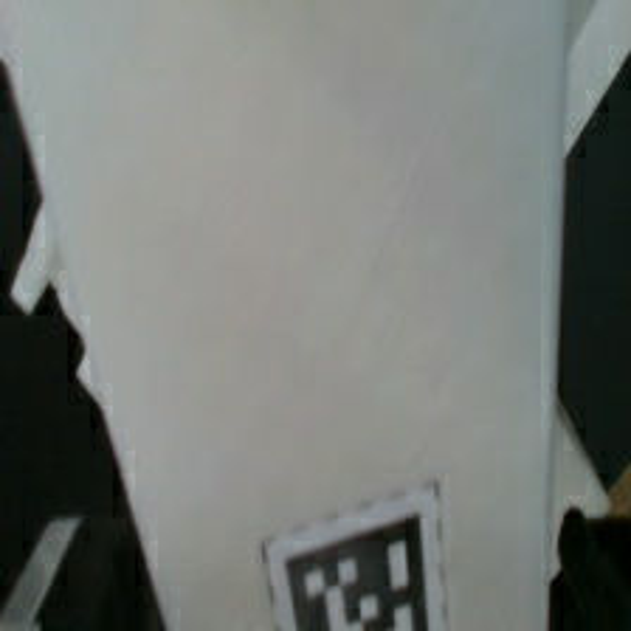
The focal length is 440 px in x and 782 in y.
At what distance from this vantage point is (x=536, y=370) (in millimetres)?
64

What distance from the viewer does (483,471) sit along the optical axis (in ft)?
0.23

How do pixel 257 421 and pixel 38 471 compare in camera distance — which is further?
pixel 38 471

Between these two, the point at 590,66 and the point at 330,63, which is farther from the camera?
the point at 590,66

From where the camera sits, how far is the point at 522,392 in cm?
6.5

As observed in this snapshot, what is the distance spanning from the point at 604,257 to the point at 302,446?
9.29 inches

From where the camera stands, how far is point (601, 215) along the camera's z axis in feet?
0.77

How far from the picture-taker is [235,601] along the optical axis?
0.07 meters

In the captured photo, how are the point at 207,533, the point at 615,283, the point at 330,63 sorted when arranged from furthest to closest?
1. the point at 615,283
2. the point at 207,533
3. the point at 330,63

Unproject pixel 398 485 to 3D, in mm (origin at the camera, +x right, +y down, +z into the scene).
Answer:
(12, 15, 68)

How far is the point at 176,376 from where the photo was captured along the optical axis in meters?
0.06

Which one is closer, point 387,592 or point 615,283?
point 387,592

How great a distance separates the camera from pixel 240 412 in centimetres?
6.4

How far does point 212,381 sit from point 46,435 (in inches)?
9.26

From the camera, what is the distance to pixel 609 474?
11.13 inches

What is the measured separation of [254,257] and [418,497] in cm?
3.4

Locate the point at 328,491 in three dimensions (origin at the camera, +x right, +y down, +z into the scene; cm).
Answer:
(0.1, 1.6, 6.8)

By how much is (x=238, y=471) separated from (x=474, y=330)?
0.118ft

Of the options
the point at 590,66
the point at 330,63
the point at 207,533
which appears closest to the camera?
the point at 330,63

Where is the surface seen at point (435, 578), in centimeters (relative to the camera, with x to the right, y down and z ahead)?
(1.9, 2.5, 7.4)

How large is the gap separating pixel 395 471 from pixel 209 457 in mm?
27

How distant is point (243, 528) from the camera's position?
6.9 cm
